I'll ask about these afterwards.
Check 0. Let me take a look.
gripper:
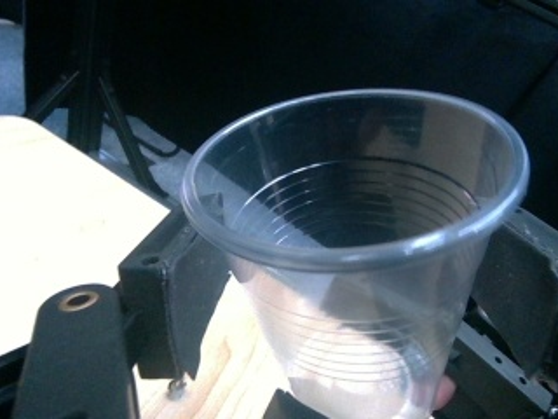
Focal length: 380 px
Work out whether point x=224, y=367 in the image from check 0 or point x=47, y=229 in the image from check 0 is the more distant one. Of the pair point x=224, y=367 in the image from check 0 and point x=47, y=229 in the image from check 0, the one farther out is point x=47, y=229 in the image from check 0.
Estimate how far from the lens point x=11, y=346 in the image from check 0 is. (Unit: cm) The distance from the camera to point x=11, y=346 in the image from check 0 comes out to 25.1 cm.
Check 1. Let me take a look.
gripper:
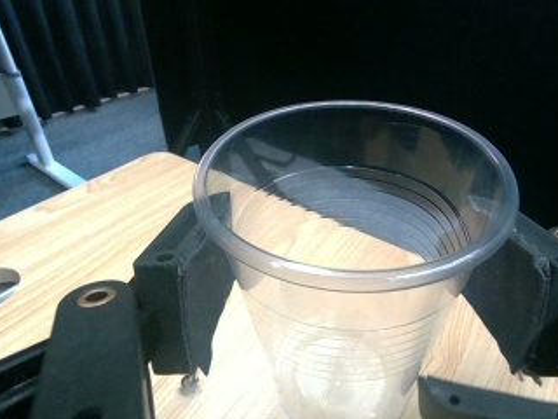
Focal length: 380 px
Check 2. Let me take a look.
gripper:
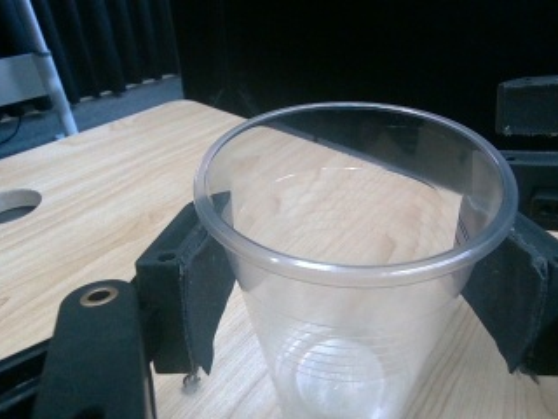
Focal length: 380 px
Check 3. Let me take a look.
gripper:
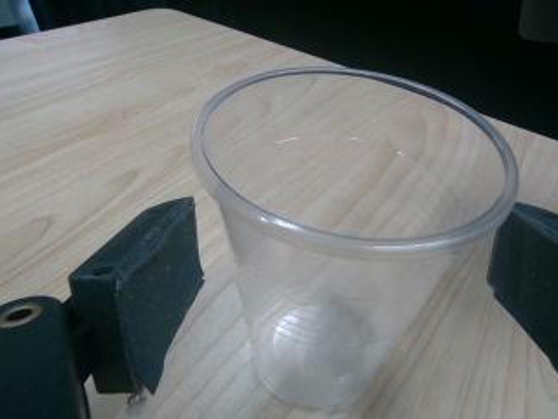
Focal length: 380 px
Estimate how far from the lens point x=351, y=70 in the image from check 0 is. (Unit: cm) The estimated depth of point x=351, y=70 in the image from check 0 from the camera is 99.1 cm.
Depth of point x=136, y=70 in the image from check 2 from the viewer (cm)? Seen from the camera, point x=136, y=70 in the image from check 2 lies at a depth of 226.6 cm.
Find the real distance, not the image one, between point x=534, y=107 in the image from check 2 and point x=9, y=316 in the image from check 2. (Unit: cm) Point x=9, y=316 in the image from check 2 lies at a distance from point x=534, y=107 in the image from check 2 of about 29.9 cm.
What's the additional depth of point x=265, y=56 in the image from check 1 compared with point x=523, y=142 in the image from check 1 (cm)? The difference in camera distance, point x=265, y=56 in the image from check 1 minus point x=523, y=142 in the image from check 1, is 44.9 cm.
